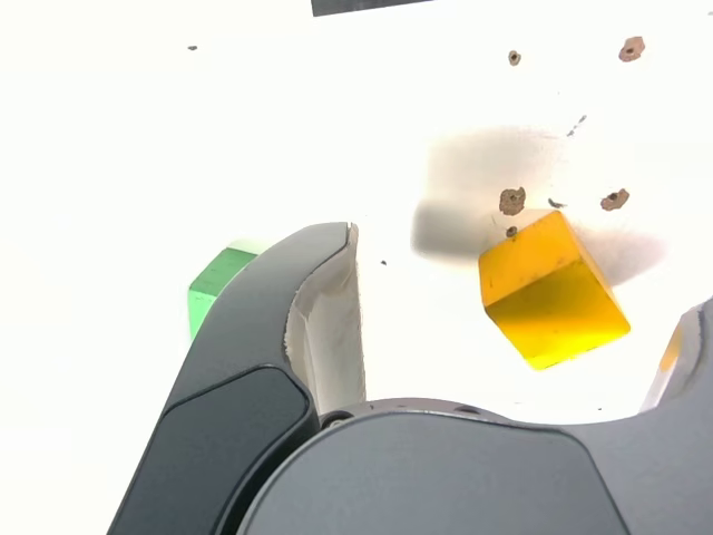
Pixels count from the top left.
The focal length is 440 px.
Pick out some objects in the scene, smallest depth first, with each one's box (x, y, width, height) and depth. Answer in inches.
1. yellow cube: [479, 212, 152, 158], 6.2 in
2. green cube: [188, 249, 68, 91], 7.6 in

